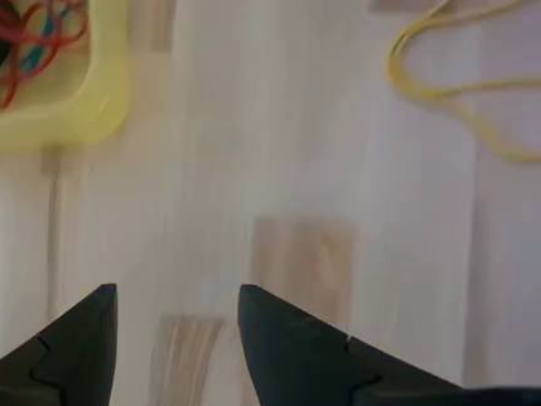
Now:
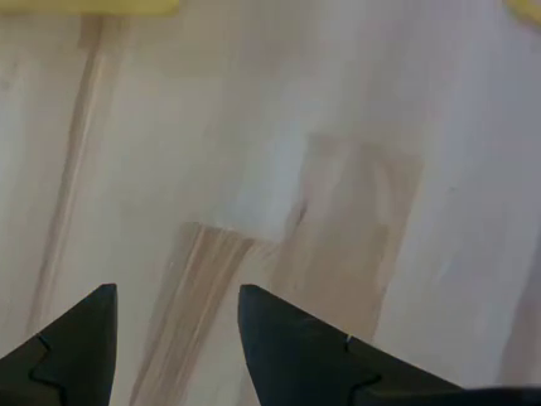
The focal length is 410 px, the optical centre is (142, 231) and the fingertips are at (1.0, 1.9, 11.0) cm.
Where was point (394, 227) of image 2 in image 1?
[342, 292]
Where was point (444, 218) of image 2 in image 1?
[383, 277]
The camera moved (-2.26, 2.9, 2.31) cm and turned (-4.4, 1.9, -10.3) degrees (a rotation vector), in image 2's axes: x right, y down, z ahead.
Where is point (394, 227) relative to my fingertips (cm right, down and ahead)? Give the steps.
Match in image 1: (342, 292)
Lens distortion: small
Without the rotation = (342, 292) rotated by (4.4, -1.9, 10.3) degrees = (312, 292)
Parallax in x = 312 - 394 = -82 px
Pixels from centre = 312 - 142 = 170 px
Depth = (focal length * move right - pixels from centre * move ahead) / parallax = (410 * (-2.26) - 170 * 2.31) / (-82) = (-926.6 - 392.7) / (-82) = -1319.3 / (-82) = 16.1 cm
Right of the camera = (x - centre x) * depth / focal length = (394 - 142) * 16.1 / 410 = 9.9 cm
Down from the camera = (y - centre y) * depth / focal length = (227 - 231) * 16.1 / 410 = -0.2 cm
From the fingertips = (right, down, depth) - fingertips = (9.9, -0.2, 16.1) - (1.0, 1.9, 11.0) = (8.9, -2.1, 5.1) cm
If I closed now, would that point be between the fingertips? no
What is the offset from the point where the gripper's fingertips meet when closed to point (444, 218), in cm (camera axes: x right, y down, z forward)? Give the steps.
Match in image 1: (383, 277)
Lens distortion: small
Without the rotation = (383, 277) rotated by (4.4, -1.9, 10.3) degrees = (354, 285)
Parallax in x = 354 - 444 = -90 px
Pixels from centre = 354 - 142 = 212 px
Depth = (focal length * move right - pixels from centre * move ahead) / parallax = (410 * (-2.26) - 212 * 2.31) / (-90) = (-926.6 - 489.72) / (-90) = -1416.32 / (-90) = 15.7 cm
Right of the camera ~ 11.7 cm
Down from the camera ~ -0.5 cm
From the fingertips = (right, down, depth) - fingertips = (11.7, -0.5, 15.7) - (1.0, 1.9, 11.0) = (10.7, -2.4, 4.7) cm
If I closed now, would that point be between the fingertips? no
